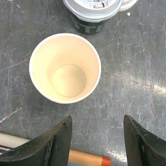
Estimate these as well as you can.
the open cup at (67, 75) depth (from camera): 31.9 cm.
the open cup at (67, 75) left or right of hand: Left.
